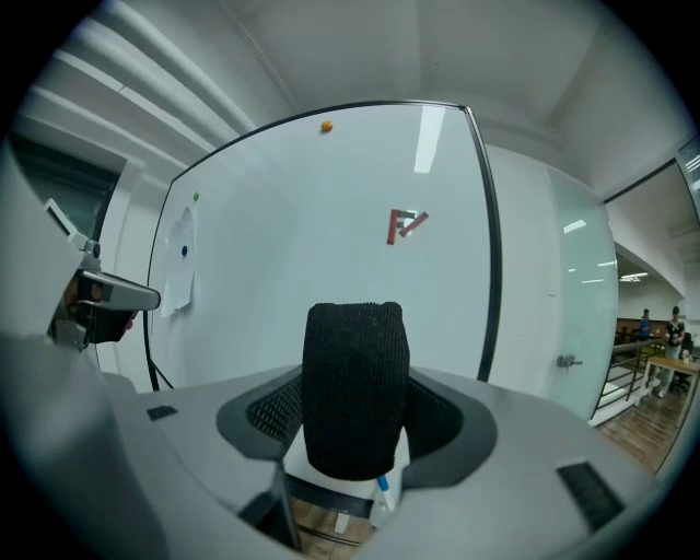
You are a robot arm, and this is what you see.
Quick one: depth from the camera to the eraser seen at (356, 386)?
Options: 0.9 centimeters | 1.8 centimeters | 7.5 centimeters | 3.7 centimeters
7.5 centimeters
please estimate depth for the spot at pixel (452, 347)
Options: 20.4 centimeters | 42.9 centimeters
20.4 centimeters
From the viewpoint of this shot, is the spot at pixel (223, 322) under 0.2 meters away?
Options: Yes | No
No
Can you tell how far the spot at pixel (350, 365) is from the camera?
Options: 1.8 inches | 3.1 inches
3.1 inches
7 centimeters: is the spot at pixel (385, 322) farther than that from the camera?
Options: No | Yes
Yes
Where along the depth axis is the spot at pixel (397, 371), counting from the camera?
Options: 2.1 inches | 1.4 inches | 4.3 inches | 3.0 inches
3.0 inches
